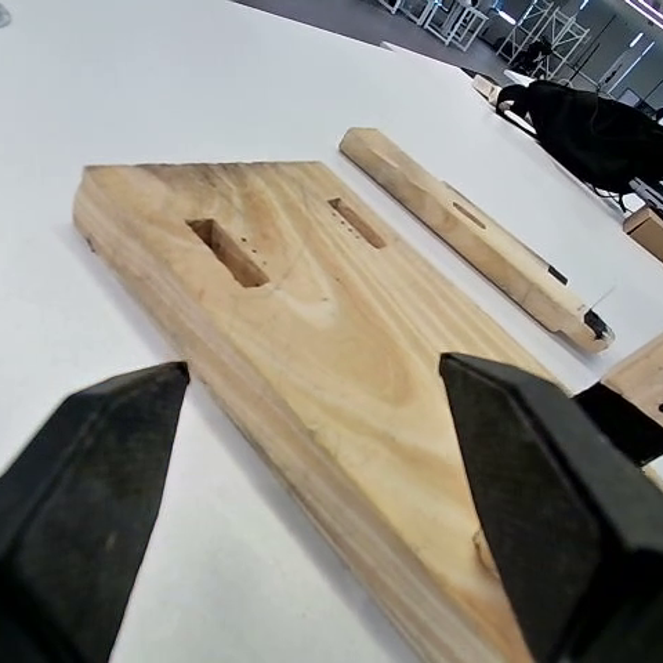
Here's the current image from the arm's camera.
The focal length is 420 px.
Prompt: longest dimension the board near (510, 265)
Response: ~11.0 in

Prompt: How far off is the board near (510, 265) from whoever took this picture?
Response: ~13.2 in

